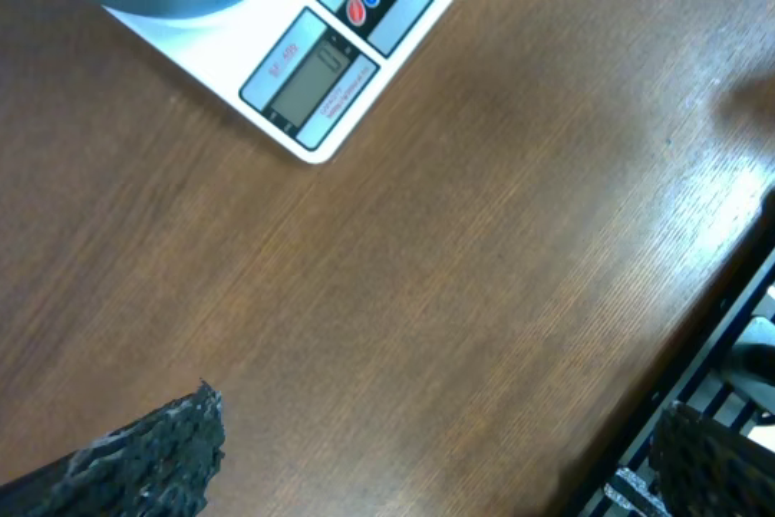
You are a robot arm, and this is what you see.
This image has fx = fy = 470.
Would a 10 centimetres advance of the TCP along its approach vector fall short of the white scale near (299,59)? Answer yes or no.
yes
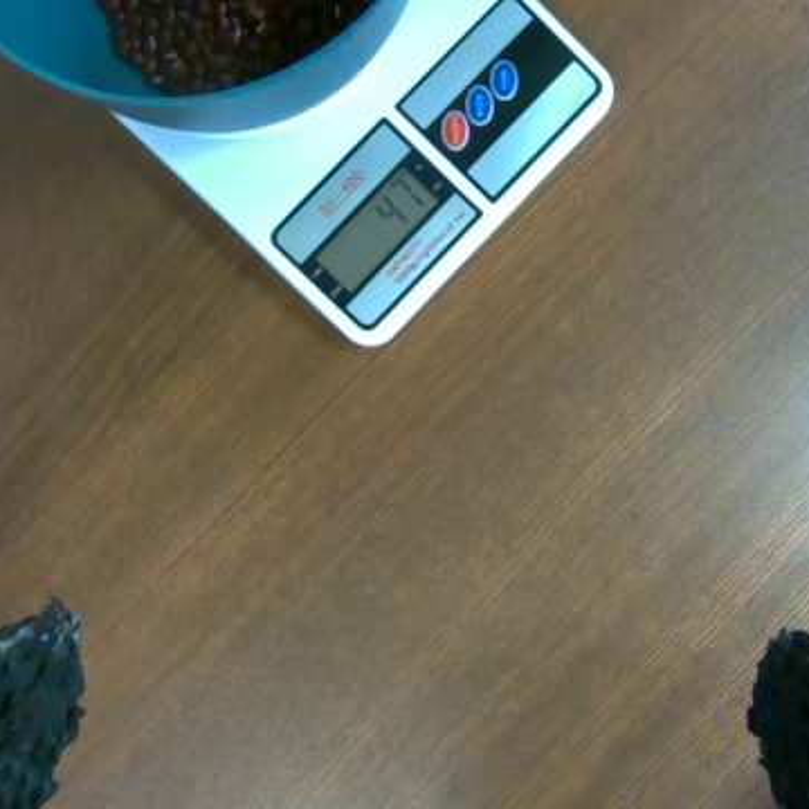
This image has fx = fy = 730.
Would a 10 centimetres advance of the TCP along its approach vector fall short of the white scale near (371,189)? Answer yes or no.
yes
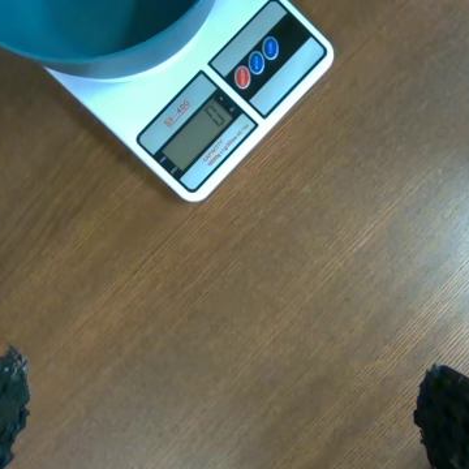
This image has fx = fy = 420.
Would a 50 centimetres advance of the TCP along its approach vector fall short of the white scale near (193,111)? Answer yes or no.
no
